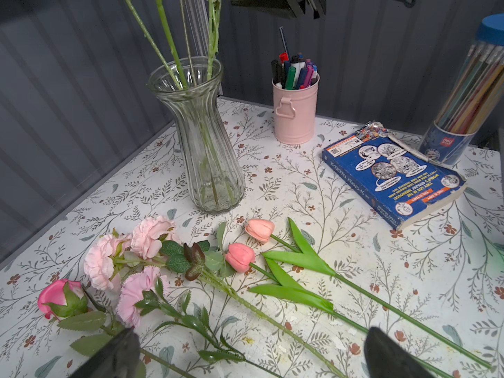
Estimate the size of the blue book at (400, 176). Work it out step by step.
Real span ≈ 19.7 cm
Edge pixels: (355, 131), (435, 210)
Span in the image = sqrt((435 - 355)^2 + (210 - 131)^2) = 112 px
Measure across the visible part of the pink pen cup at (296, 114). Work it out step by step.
Real span ≈ 10.6 cm
Edge pixels: (296, 90), (297, 144)
Span in the image = sqrt((297 - 296)^2 + (144 - 90)^2) = 54 px
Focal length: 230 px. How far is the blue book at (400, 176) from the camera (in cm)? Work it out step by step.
Distance from the camera = focal length * real span / span in the image = 230 * 19.7 / 112 = 40.5 cm
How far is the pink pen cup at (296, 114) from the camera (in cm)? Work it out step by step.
Distance from the camera = focal length * real span / span in the image = 230 * 10.6 / 54 = 45.1 cm
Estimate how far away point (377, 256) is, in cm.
34.1
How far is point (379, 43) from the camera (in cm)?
47.1
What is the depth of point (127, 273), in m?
0.339
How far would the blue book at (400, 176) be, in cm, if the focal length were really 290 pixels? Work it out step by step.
Distance from the camera = focal length * real span / span in the image = 290 * 19.7 / 112 = 51.0 cm
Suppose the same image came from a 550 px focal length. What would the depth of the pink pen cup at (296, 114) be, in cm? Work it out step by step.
Distance from the camera = focal length * real span / span in the image = 550 * 10.6 / 54 = 108.0 cm
